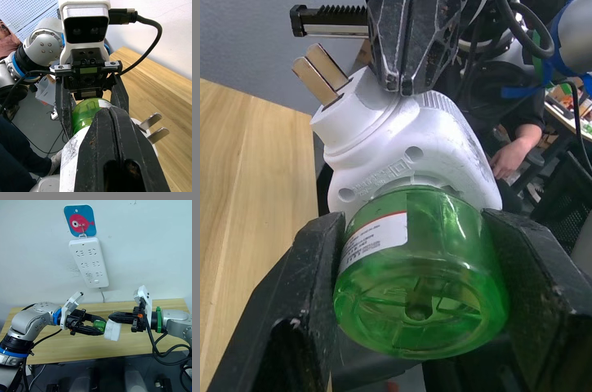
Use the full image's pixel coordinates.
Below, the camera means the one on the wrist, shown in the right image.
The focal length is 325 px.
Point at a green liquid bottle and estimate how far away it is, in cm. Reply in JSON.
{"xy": [421, 273], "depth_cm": 7.2}
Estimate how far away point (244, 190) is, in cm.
35.9
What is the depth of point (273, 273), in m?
0.07
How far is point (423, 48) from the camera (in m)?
0.09
